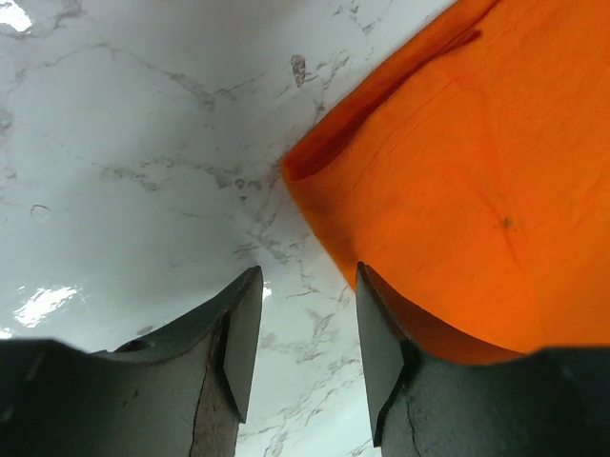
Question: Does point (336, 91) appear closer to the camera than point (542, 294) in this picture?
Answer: yes

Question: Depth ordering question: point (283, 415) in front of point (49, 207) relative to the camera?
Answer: no

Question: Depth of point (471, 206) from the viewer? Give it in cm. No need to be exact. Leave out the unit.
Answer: 20

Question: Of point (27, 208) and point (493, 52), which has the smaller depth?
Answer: point (27, 208)

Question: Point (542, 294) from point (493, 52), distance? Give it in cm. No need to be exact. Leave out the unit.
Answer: 20

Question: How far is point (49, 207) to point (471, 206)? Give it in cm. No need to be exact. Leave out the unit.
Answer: 19

